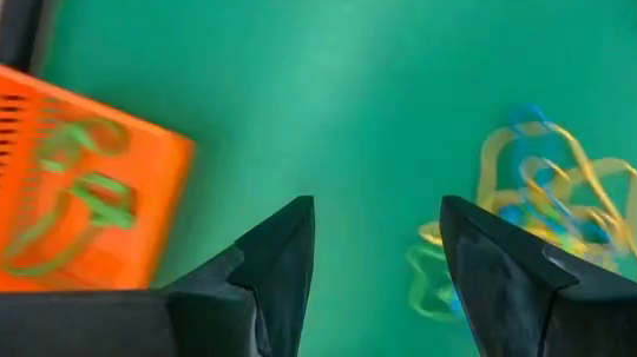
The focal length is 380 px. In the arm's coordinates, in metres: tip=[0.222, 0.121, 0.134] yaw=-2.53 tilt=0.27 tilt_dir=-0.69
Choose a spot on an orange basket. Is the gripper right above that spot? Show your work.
Orange basket: pixel (20, 193)
Spot straight below the gripper: (375, 159)
Error right in the picture: about -0.230 m
Error up in the picture: about -0.022 m
Picture right, in the arm's axes = (cos(yaw), sin(yaw)) = (cos(-2.53), sin(-2.53)) = (-0.819, -0.574)
Picture up, in the arm's axes = (-sin(yaw), cos(yaw)) = (0.574, -0.819)
Move = error right * picture right + error up * picture up = -0.230 * (-0.819, -0.574) + (-0.022) * (0.574, -0.819) = (0.176, 0.150) m
New position = tip + move = (0.222, 0.121) + (0.176, 0.150) = (0.398, 0.271) m
Distance to move = sqrt(0.176^2 + 0.150^2) = 0.231 m
Lined up (within 0.02 m)? 0.231 >= 0.02, so no
